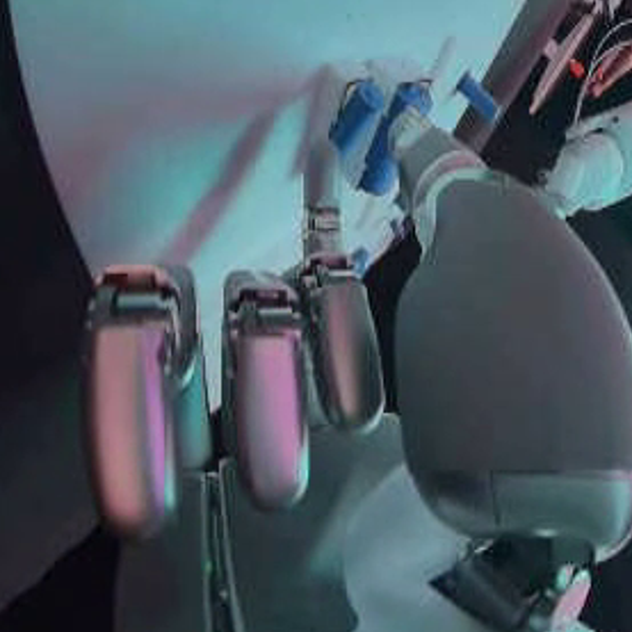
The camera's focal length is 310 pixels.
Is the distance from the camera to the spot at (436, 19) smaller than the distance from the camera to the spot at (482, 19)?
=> yes
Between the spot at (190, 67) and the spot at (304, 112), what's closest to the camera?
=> Between the spot at (190, 67) and the spot at (304, 112), the lens is nearest to the spot at (190, 67).
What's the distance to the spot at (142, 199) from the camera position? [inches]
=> The depth of the spot at (142, 199) is 4.0 in.
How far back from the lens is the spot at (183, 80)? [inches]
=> Looking through the camera, the spot at (183, 80) is about 3.2 in away.
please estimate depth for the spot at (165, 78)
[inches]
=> The spot at (165, 78) sits 3.0 in from the camera.
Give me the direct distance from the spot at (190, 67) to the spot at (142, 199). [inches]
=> The 3D distance between the spot at (190, 67) and the spot at (142, 199) comes to 1.7 in.
